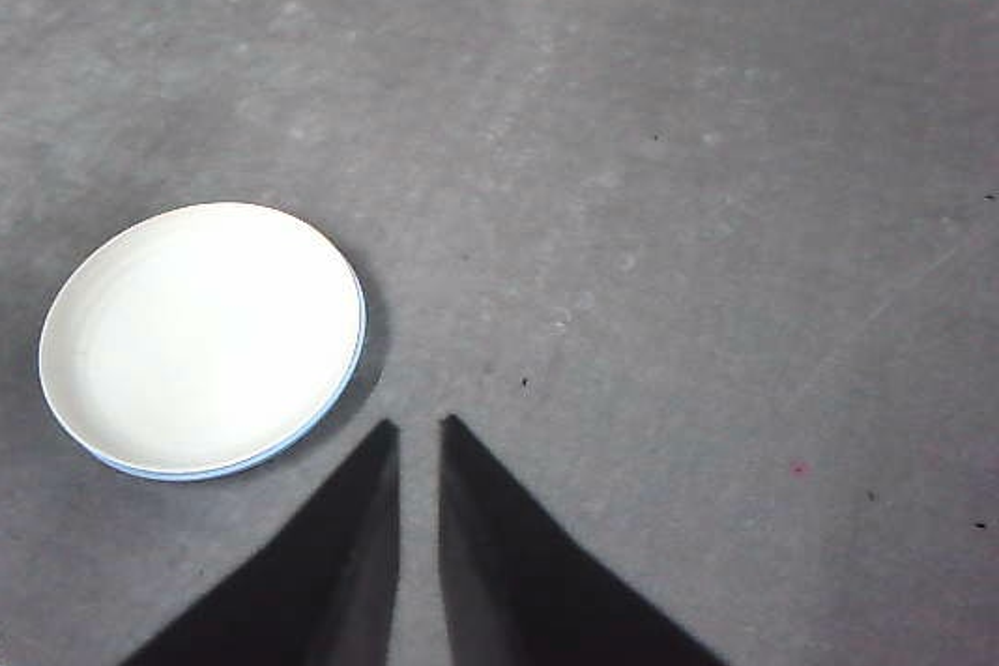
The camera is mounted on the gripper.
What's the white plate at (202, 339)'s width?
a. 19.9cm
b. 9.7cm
a.
